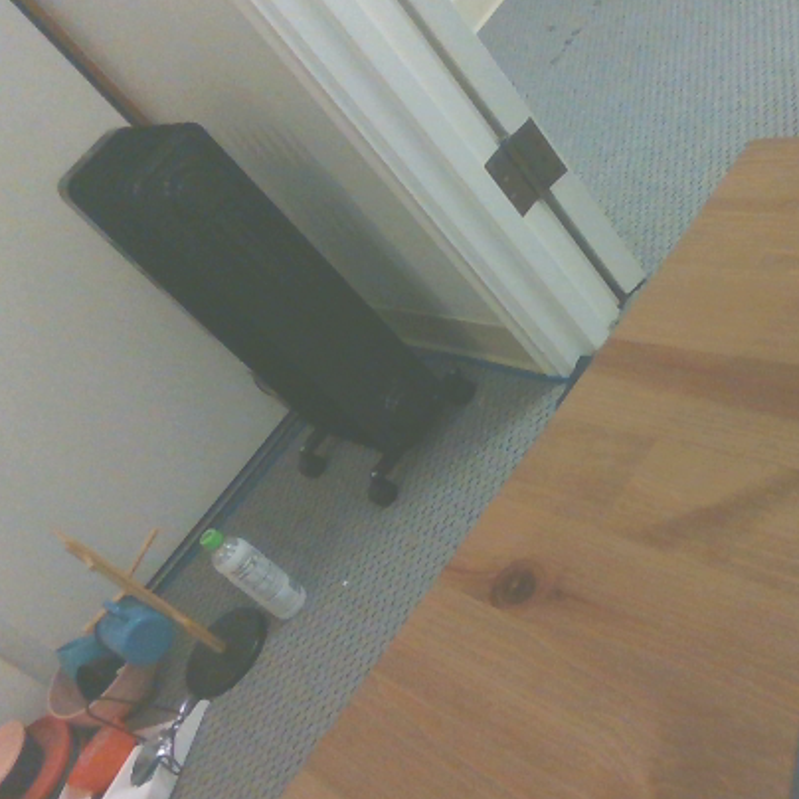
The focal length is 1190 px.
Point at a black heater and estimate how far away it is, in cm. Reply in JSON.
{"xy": [163, 190], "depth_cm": 165.2}
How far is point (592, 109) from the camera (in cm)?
254.8
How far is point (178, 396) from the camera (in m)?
2.217
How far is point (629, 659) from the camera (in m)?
0.432
